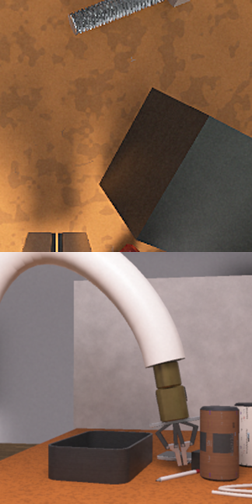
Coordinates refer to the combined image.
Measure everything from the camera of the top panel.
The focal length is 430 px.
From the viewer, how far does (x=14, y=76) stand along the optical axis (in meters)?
0.118

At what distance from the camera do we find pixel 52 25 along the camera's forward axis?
11.8 cm

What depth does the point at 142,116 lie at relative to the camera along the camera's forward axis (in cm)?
12.9

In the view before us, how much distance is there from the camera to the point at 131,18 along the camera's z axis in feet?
0.409
